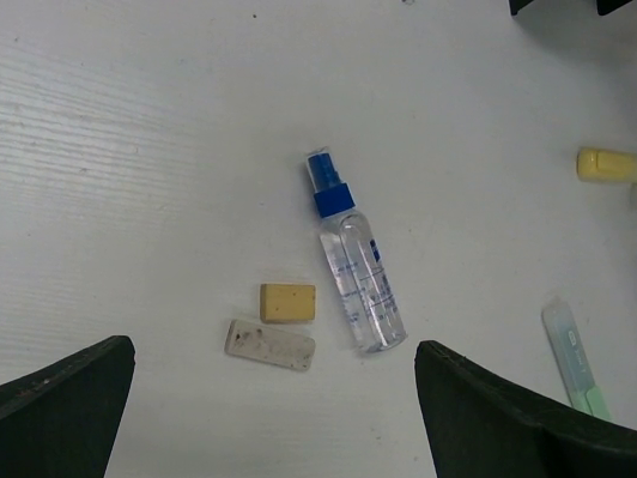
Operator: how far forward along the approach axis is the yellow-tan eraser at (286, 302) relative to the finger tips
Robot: around 0.096 meters
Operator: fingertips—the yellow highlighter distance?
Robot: around 0.373 meters
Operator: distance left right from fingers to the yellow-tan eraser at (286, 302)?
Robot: 0.004 meters to the right
